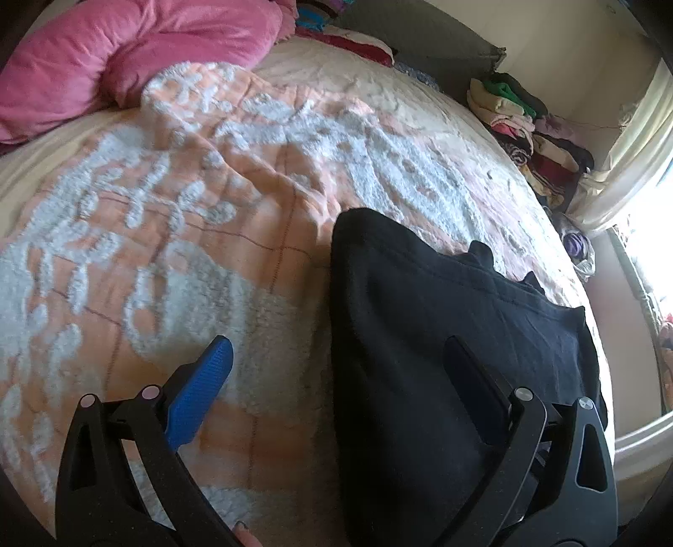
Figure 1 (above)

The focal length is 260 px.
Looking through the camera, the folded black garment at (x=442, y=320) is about 5.8 inches away.
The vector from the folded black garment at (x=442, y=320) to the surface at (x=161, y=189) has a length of 8.1 inches.
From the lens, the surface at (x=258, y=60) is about 13.8 inches away.
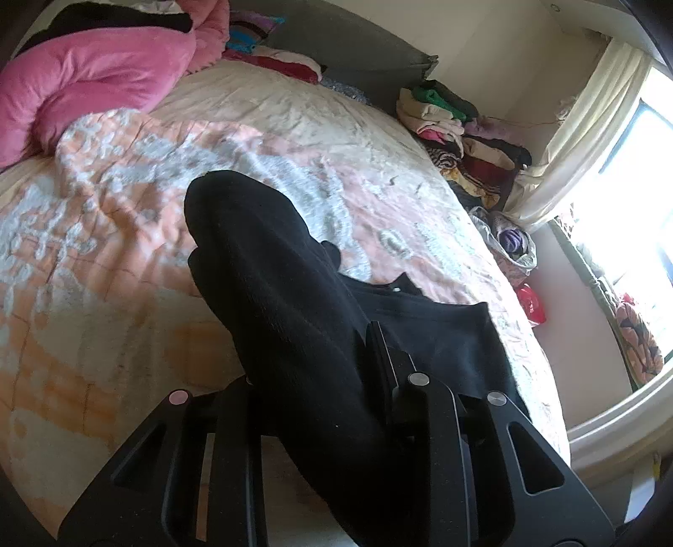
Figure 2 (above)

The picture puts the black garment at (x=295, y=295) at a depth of 3.8 inches.
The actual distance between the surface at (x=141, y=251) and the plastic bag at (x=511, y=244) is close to 64.3 inches.
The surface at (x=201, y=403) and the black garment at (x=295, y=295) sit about 2.0 inches from each other.
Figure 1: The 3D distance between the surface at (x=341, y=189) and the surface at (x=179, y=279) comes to 6.1 inches.
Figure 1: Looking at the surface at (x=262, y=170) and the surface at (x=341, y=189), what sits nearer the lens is the surface at (x=262, y=170).
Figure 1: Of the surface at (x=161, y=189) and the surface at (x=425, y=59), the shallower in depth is the surface at (x=161, y=189).
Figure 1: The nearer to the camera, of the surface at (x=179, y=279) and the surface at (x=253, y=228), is the surface at (x=179, y=279).
